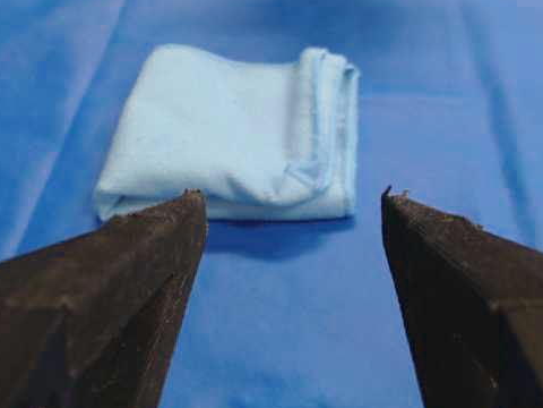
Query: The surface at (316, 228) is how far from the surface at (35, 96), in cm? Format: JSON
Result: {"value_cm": 23.6}
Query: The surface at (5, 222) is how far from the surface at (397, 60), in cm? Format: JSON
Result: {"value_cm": 28.3}
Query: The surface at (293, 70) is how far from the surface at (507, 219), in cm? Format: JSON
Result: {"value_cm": 17.6}
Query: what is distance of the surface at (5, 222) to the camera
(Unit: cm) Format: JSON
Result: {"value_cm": 42.0}
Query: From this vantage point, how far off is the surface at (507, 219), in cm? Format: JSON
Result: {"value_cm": 39.4}
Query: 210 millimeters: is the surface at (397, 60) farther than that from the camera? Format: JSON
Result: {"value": true}
